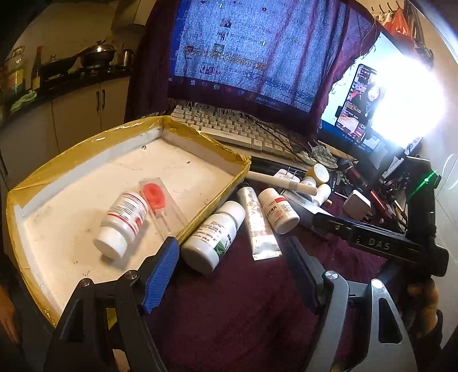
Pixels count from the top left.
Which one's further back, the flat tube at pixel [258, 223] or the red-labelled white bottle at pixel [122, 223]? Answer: The flat tube
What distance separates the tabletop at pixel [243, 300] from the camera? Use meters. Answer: ~0.138 meters
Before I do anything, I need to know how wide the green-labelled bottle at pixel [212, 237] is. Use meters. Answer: ~0.032 meters
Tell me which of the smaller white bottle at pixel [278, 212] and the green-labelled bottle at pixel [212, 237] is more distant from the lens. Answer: The smaller white bottle
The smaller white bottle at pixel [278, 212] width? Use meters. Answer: ~0.033 meters
